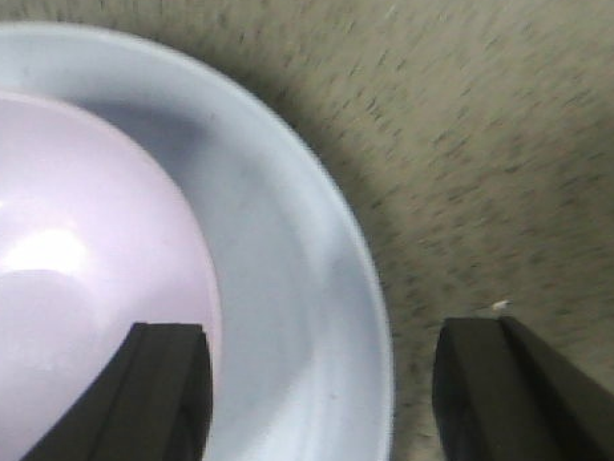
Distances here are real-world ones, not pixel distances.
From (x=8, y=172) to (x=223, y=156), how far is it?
7.0 cm

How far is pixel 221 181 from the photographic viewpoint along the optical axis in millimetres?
230

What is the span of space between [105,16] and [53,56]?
4.4 cm

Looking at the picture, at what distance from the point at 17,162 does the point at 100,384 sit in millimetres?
147

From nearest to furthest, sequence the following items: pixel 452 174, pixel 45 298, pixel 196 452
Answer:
pixel 196 452
pixel 45 298
pixel 452 174

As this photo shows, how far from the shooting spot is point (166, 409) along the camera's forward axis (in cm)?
8.7

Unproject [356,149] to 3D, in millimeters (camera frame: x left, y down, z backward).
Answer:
(-20, -32, -255)

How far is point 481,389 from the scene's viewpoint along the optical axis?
0.092 meters

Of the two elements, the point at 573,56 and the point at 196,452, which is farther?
the point at 573,56

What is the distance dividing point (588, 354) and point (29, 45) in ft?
0.741

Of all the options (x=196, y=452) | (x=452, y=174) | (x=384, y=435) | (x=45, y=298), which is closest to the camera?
(x=196, y=452)

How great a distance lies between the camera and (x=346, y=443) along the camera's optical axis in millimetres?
211

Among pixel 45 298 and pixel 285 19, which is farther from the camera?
pixel 285 19

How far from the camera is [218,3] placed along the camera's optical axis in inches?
10.48

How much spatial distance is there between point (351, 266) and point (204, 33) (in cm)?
11.7

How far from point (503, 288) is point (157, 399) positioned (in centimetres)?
18.1

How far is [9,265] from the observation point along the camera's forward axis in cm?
22.9

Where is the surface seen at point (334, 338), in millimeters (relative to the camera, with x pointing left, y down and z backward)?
(-9, 36, -221)

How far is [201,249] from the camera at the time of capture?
18.3 centimetres

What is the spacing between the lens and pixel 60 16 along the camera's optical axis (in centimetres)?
26.1

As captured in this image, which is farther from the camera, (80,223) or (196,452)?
(80,223)

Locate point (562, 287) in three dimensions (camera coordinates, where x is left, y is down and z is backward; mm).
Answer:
(-96, 21, -247)

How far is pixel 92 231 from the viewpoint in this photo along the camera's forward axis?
0.750 feet
